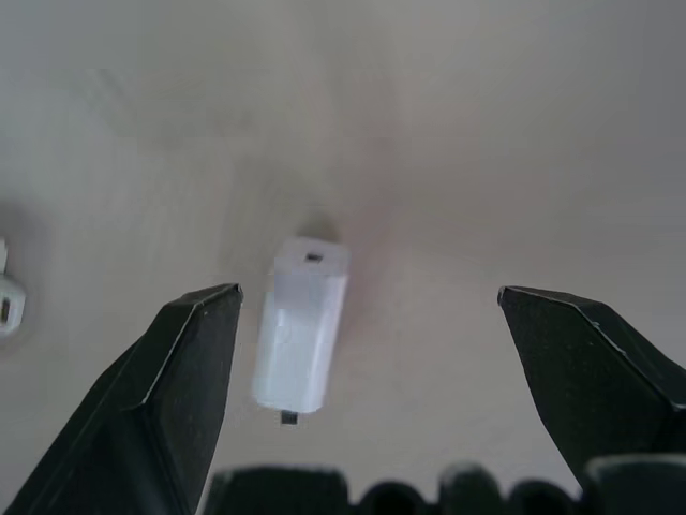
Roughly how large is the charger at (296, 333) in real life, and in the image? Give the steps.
True size: about 5.8 cm
Edges: (281, 410), (316, 237)
Size in pixels = sqrt((316 - 281)^2 + (410 - 237)^2) = 177 px
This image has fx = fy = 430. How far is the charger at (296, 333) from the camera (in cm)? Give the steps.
Depth = focal length * true size / size in pixels = 430 * 5.8 / 177 = 14.1 cm
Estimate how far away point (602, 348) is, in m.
0.07
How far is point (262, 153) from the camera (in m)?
0.14
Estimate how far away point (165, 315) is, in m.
0.07
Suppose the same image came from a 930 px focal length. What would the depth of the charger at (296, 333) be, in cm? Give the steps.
Depth = focal length * true size / size in pixels = 930 * 5.8 / 177 = 30.5 cm
